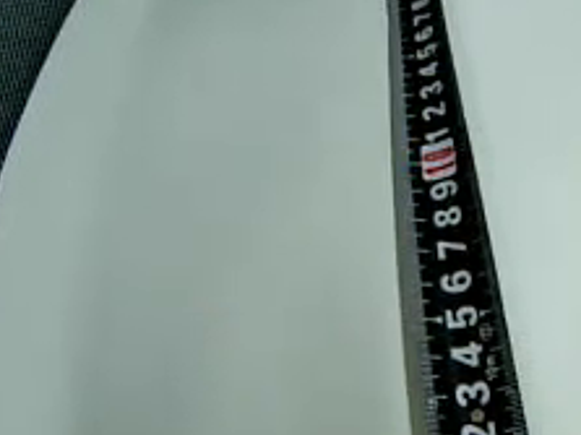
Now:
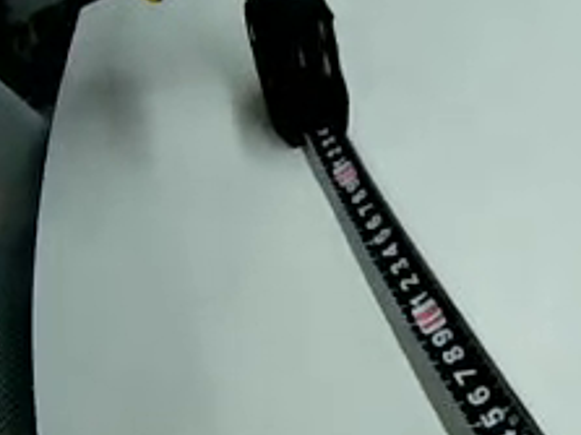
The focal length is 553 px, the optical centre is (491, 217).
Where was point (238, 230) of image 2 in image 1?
[275, 14]
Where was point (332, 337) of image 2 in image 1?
[320, 154]
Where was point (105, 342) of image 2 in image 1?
[93, 105]
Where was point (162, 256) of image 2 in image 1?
[187, 27]
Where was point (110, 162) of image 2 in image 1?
out of view
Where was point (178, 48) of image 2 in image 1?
out of view
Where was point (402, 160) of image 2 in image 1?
out of view
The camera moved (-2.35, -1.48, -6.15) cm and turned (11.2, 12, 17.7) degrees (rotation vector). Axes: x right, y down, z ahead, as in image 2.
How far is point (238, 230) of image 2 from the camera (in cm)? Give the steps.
Match in image 1: (275, 14)
Lens distortion: too large to triangulate
Depth by eye ≈ 25.9 cm
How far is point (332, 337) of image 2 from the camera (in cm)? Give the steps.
Match in image 1: (320, 154)
Lens distortion: too large to triangulate
Depth by eye ≈ 22.2 cm
